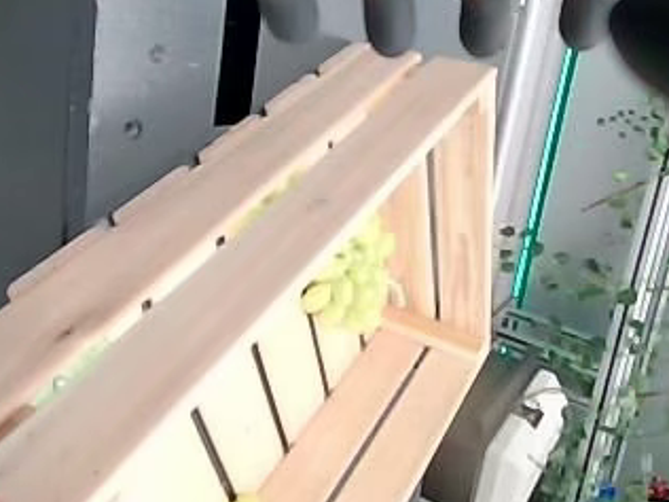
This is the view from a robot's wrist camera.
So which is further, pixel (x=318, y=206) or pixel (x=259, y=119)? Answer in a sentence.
From the camera's viewpoint, the farther of pixel (x=318, y=206) and pixel (x=259, y=119) is pixel (x=259, y=119).
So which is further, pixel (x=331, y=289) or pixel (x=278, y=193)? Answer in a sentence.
From the camera's viewpoint, the farther of pixel (x=331, y=289) and pixel (x=278, y=193) is pixel (x=331, y=289).
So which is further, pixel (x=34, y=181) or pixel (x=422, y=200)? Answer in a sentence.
From the camera's viewpoint, the farther of pixel (x=34, y=181) and pixel (x=422, y=200) is pixel (x=422, y=200).
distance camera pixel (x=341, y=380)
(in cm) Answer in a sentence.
In camera coordinates, pixel (x=341, y=380) has a depth of 67.9 centimeters.
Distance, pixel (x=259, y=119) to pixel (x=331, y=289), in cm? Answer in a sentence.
Measured point to point, pixel (x=259, y=119) and pixel (x=331, y=289) are 19.1 centimeters apart.
